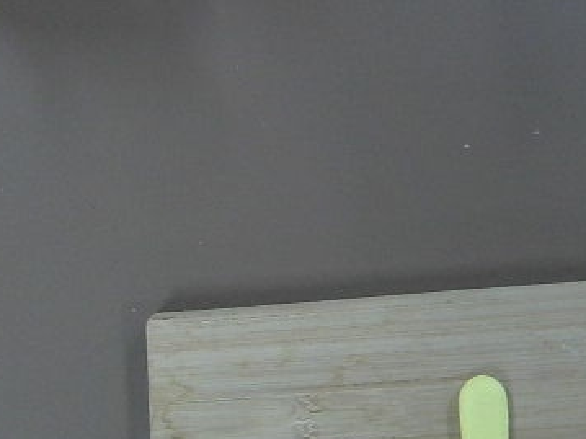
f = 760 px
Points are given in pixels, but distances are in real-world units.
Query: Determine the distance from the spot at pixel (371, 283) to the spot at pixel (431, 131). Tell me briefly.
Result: roughly 8.2 centimeters
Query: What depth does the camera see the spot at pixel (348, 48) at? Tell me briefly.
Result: Looks like 38.2 centimeters.
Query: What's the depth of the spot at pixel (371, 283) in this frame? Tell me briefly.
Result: Maybe 37.4 centimeters.
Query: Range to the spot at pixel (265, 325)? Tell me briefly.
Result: Depth: 35.6 centimeters.
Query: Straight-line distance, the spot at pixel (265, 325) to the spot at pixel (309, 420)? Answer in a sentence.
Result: I'd say 4.7 centimeters.
